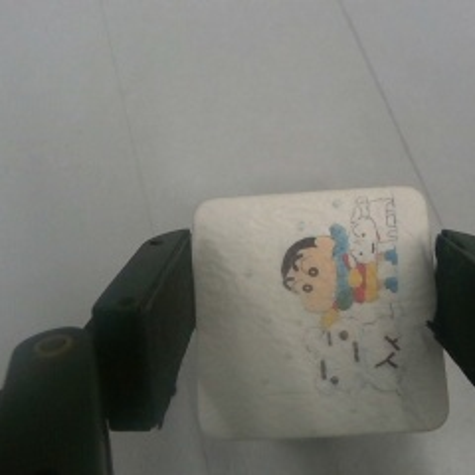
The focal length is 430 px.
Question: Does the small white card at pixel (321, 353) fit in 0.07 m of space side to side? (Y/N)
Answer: Y

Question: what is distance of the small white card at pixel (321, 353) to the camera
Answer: It's about 0.085 m away.

